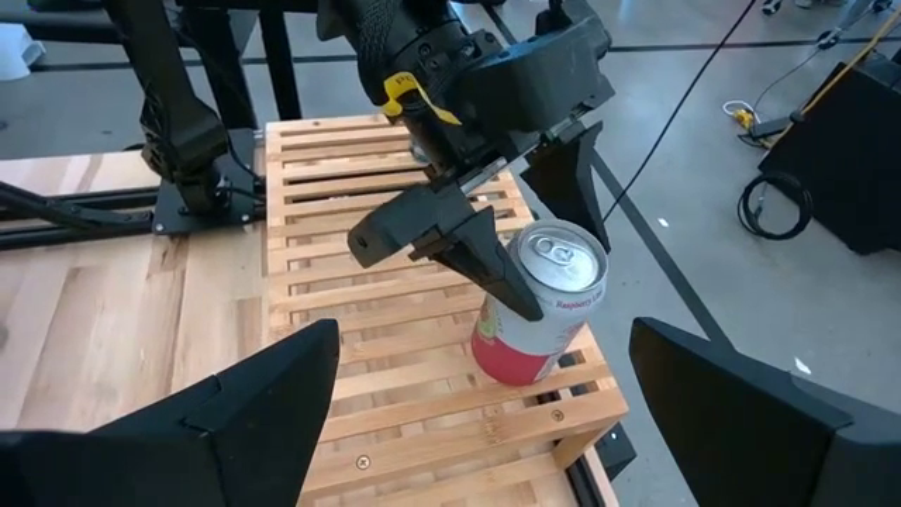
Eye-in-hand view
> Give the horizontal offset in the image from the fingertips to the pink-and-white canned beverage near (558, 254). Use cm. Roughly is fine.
The lateral offset of the pink-and-white canned beverage near (558, 254) from the gripper fingertips is 6 centimetres right.
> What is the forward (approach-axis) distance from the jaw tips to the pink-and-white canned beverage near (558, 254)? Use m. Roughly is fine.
Ignoring sideways offset, the pink-and-white canned beverage near (558, 254) is ahead of the fingertips along the gripper's pointing direction by 0.16 metres.
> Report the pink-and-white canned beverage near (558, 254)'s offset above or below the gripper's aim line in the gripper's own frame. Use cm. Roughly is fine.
The gripper's vertical error to the pink-and-white canned beverage near (558, 254), expressed in its own frame, is 4 centimetres down.
